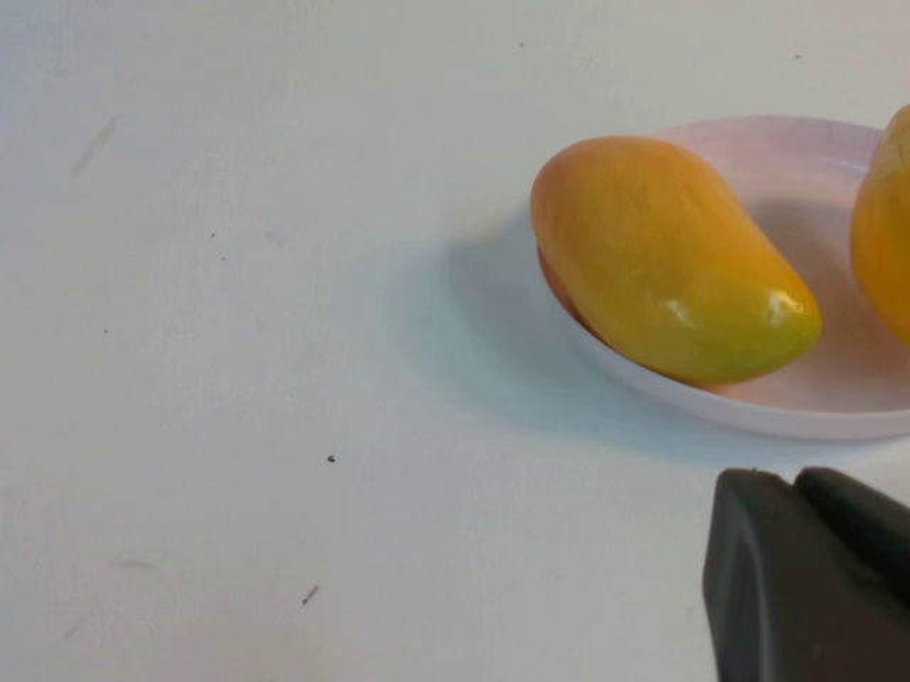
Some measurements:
Q1. Turning the picture 90 degrees anticlockwise into portrait, which half would hold the mango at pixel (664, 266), the bottom or top?
A. top B. bottom
A1. A

Q2. Does the left half of the photo contain more or less of the pink plate at pixel (794, 171) than the right half?
A. more B. less
A2. B

